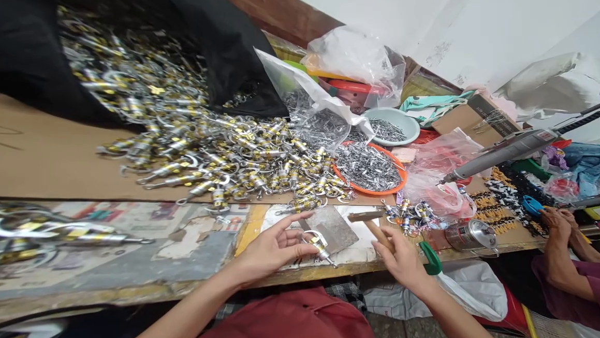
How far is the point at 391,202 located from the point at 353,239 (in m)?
0.197

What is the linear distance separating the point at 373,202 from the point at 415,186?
152mm

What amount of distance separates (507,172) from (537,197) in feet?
0.792

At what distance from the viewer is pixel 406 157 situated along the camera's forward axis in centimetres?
47.6

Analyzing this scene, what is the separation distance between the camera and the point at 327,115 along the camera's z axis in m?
0.548

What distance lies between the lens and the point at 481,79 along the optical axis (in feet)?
1.370

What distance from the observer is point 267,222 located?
14.11 inches

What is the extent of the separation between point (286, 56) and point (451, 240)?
3.110 ft

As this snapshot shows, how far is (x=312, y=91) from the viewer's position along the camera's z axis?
433 millimetres

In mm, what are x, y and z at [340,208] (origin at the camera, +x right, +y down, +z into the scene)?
(89, 123, 384)

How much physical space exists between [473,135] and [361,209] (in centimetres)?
44.0

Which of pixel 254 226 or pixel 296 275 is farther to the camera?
pixel 254 226

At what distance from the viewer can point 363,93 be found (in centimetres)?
50.5

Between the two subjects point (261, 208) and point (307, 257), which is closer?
point (307, 257)

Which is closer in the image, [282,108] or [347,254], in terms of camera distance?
[347,254]

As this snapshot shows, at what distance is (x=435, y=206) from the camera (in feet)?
1.165

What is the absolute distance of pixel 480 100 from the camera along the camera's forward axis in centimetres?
30.5

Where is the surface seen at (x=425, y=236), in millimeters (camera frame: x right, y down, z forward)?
(306, 234, 331)

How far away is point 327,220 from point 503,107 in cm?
74.3

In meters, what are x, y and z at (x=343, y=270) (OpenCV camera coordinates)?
(0.073, 0.248, 0.292)

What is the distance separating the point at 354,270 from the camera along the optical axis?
0.290 meters
